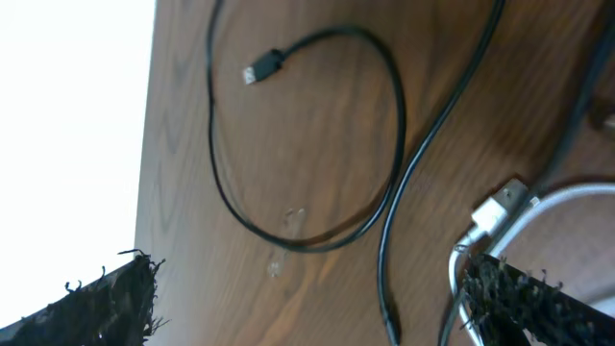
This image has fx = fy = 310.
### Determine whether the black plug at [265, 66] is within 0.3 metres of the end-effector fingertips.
Yep

